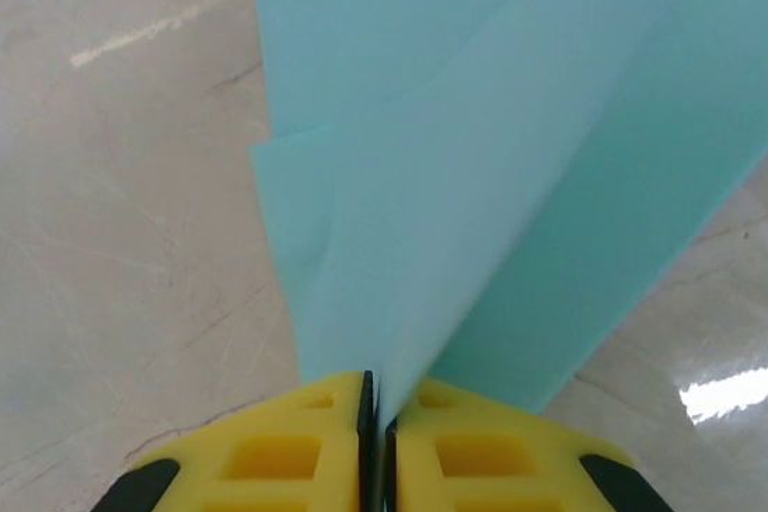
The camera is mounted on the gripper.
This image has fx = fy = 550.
[request] From the fingertips, how far forward (along the gripper axis) is the teal paper sheet at x=534, y=58?
[reply] 3.7 centimetres
[request] how much left or right till im lined up with the teal paper sheet at x=534, y=58
[reply] 3.0 centimetres right
[request] For alignment with the teal paper sheet at x=534, y=58, how much vertical motion in the tool frame does the gripper need?
[reply] 4.9 centimetres up
